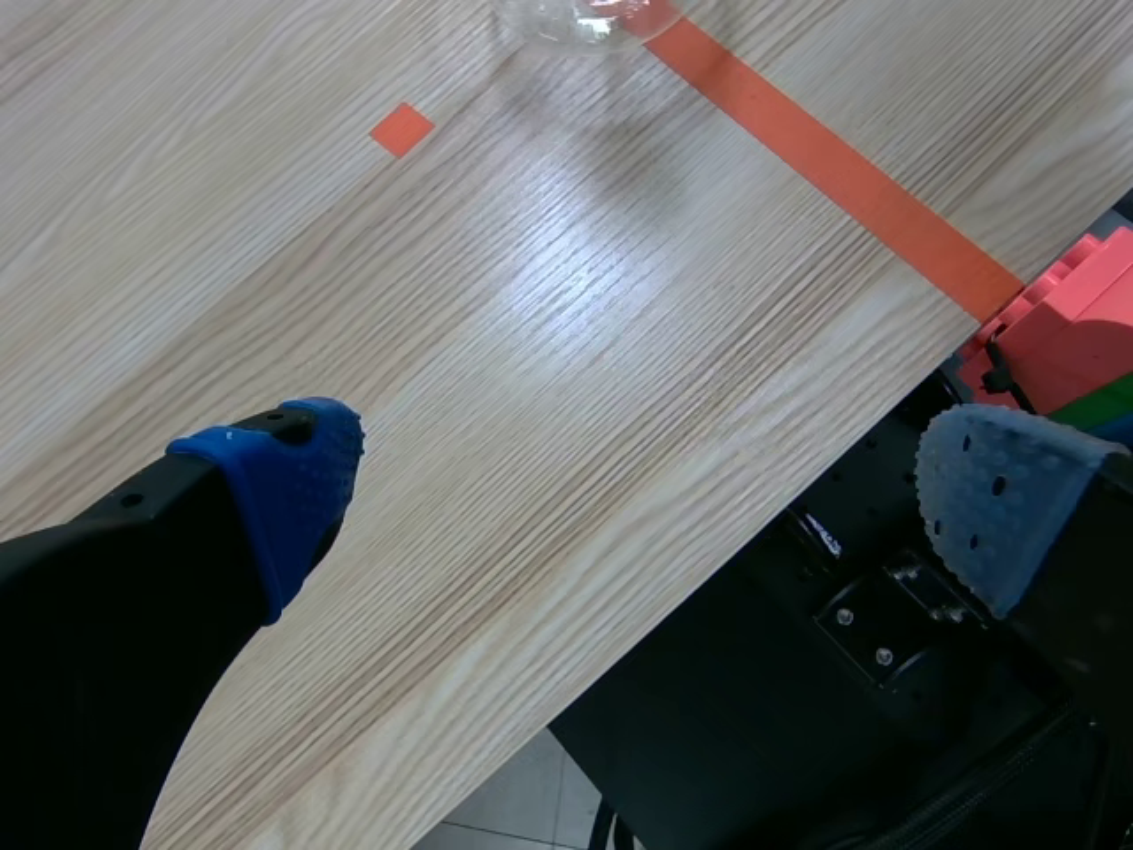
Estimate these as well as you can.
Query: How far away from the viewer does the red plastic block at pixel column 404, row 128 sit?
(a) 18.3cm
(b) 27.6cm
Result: b
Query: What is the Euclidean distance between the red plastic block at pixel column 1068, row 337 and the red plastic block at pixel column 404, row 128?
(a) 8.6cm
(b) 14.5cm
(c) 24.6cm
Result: c
